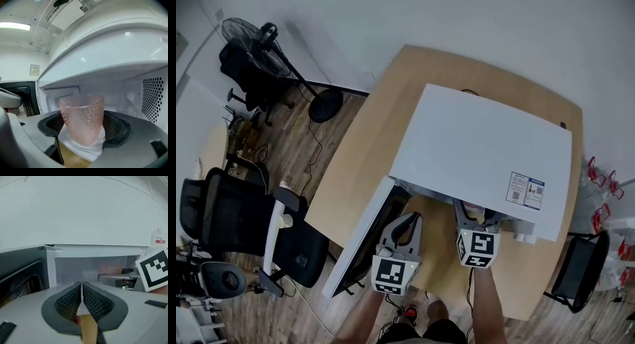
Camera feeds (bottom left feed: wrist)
Point (121, 281) is at a depth of 16.5 cm.
In terms of distance to the camera, between point (142, 276) and point (62, 184) the larger belongs to point (62, 184).
For point (49, 260) versus point (26, 191), the deeper object is point (26, 191).
From the lens, point (129, 267) is about 26.3 cm away.
Point (57, 252) appears at a camera distance of 14.4 cm.
